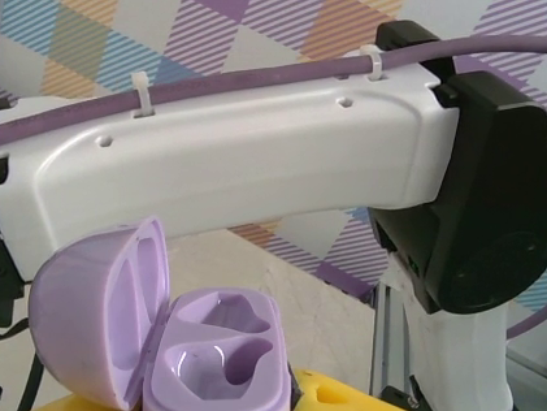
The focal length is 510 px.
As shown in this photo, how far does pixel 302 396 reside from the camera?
3.04 inches

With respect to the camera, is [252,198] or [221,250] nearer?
[252,198]

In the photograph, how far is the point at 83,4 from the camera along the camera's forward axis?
0.72 meters

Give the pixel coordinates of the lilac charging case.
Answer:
(212, 397)

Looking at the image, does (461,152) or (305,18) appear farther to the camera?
(305,18)

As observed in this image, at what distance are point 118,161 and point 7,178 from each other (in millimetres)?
39

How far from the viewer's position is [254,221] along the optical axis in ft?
0.71

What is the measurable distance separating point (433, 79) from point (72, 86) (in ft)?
2.29

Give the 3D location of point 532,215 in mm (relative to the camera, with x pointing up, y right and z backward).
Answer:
(-4, 111, -233)

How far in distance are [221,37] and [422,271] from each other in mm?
536

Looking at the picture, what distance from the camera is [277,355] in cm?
7.5

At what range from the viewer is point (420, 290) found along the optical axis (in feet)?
0.92

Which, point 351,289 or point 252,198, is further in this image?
point 351,289

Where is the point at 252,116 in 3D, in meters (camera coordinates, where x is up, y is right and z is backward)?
(0.033, -0.008, -0.193)

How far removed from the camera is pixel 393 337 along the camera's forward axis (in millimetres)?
709

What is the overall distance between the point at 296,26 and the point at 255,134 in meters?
0.53

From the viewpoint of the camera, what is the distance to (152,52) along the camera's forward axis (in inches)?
28.72

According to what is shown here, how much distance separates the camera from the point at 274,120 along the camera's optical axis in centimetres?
19.4
